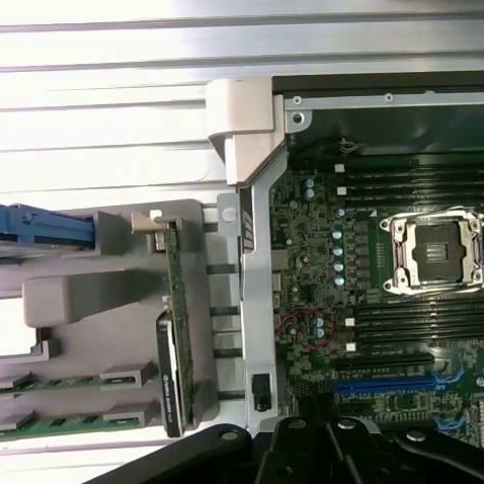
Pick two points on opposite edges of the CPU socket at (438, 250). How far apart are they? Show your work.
Actual span ≈ 8.2 cm
Edge pixels: (393, 253), (482, 248)
Span in pixels = √((482 - 393)² + (253 - 248)²) = 89 px
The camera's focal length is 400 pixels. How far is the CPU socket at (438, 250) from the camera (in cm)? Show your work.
Depth = focal length × actual span / span in pixels = 400 × 8.2 / 89 = 36.9 cm
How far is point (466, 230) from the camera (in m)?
0.36
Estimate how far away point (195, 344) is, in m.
0.37
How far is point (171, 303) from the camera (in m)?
0.29
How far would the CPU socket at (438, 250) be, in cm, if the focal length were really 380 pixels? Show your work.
Depth = focal length × actual span / span in pixels = 380 × 8.2 / 89 = 35.0 cm
